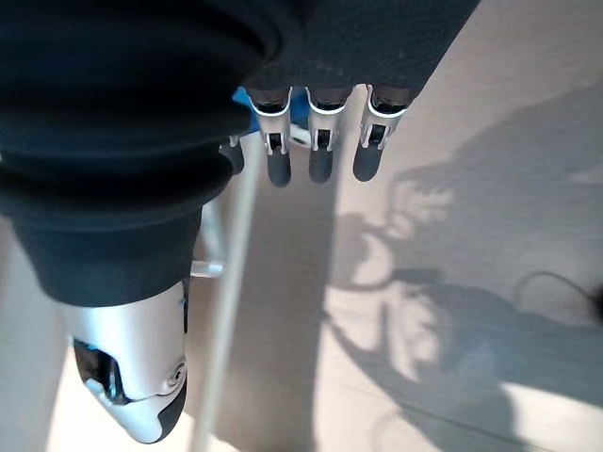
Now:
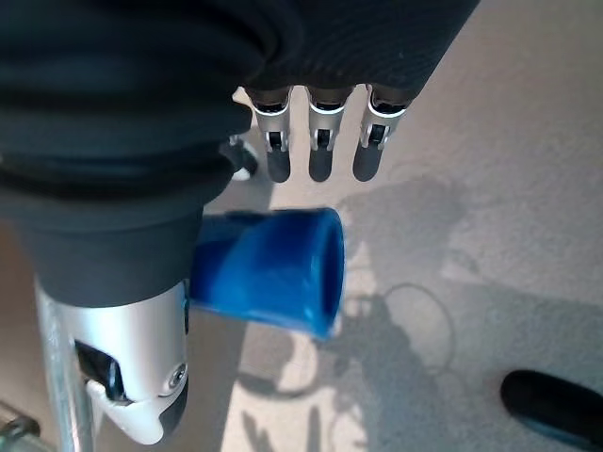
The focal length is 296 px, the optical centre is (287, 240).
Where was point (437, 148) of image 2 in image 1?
[504, 74]
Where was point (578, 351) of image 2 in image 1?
out of view
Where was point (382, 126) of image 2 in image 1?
on the gripper
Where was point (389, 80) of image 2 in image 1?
on the gripper
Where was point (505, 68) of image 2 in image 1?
out of view
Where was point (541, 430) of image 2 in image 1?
out of view
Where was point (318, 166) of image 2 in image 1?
on the gripper
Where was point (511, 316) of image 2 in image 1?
out of view
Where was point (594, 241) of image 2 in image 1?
out of view
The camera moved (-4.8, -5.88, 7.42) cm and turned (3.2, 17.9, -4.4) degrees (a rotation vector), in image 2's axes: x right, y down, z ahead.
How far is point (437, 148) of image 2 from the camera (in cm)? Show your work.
In image 1: (504, 74)
Lens distortion: small
Corrected for the turn = (504, 74) rotated by (-3.2, -17.9, 4.4) degrees = (391, 129)
Parallax in x = 391 - 437 = -46 px
Pixels from centre = 391 - 287 = 104 px
Depth = (focal length * move right - pixels from centre * move ahead) / parallax = (296 * (-4.8) - 104 * 7.42) / (-46) = (-1420.8 - 771.68) / (-46) = -2192.48 / (-46) = 47.7 cm
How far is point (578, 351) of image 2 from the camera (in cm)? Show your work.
In image 1: out of view, so can't triangulate
Depth by eye ~ 37.3 cm
